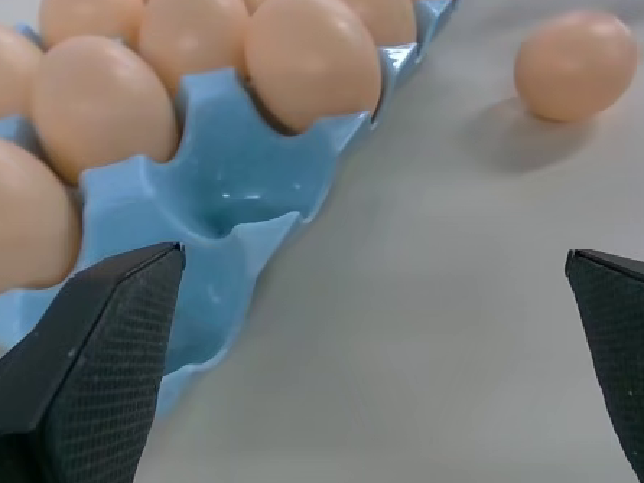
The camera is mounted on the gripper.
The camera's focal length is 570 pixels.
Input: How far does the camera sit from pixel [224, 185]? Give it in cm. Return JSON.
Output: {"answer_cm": 17.9}
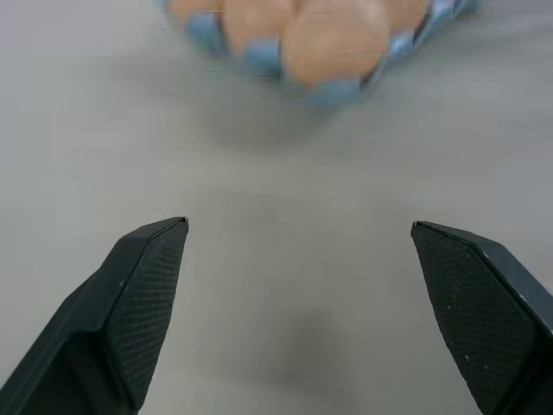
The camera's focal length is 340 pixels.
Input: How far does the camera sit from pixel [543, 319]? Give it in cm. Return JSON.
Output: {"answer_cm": 5.6}
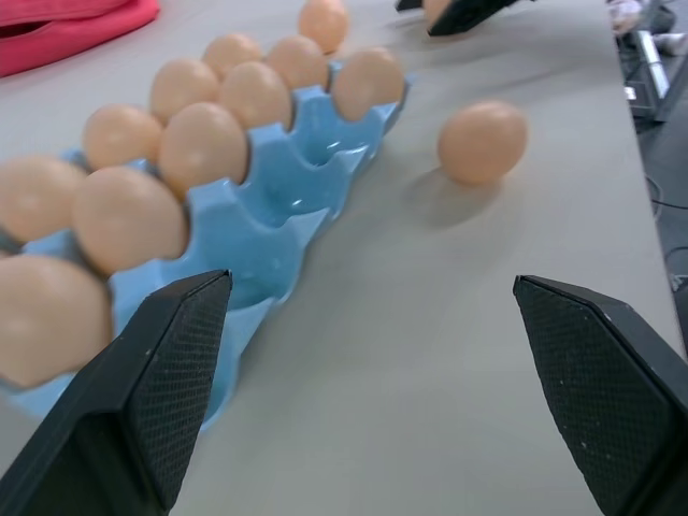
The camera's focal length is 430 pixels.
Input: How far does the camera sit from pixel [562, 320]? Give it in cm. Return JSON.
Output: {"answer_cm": 8.2}
